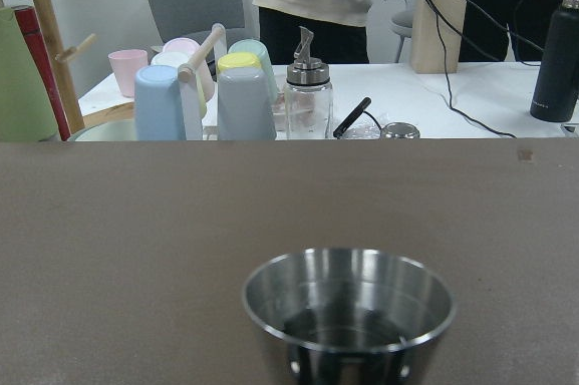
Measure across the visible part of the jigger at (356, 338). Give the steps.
Actual span ≈ 7.2 cm
Opposite edges: (257, 338), (440, 338)
Span in the image = 440 − 257 = 183 px
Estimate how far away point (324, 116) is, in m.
0.560
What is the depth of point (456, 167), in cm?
45.5
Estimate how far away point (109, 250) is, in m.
0.350
